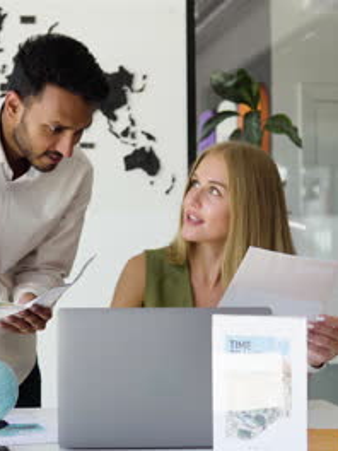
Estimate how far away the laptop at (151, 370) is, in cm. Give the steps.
Opposite edges: (57, 314), (270, 313)
Real size: about 35.5 cm
Size in pixels = sqrt((270 - 57)^2 + (314 - 313)^2) = 213 px
Focal length: about 930 px
Distance = focal length * real size / size in pixels = 930 * 35.5 / 213 = 155.0 cm
